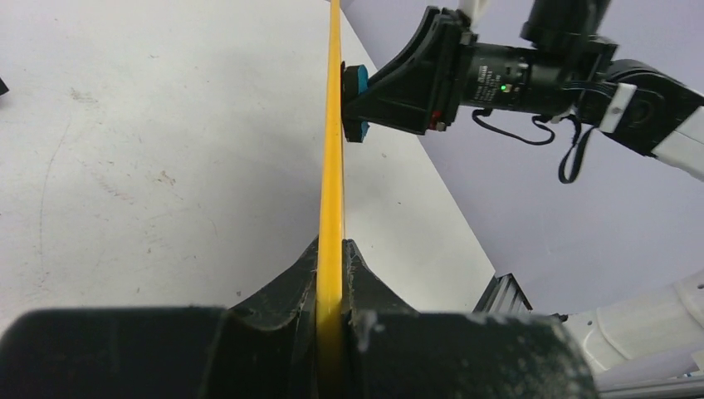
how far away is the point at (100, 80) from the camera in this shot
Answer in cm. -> The camera is 33.2 cm from the point at (100, 80).
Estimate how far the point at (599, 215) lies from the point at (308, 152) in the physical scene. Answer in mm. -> About 564 mm.
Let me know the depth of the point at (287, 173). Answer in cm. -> About 45.7 cm from the camera.
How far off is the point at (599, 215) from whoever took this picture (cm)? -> Roughly 67.2 cm.
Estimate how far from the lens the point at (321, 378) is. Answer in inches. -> I'd estimate 3.4 in.
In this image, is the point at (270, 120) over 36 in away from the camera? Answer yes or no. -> no
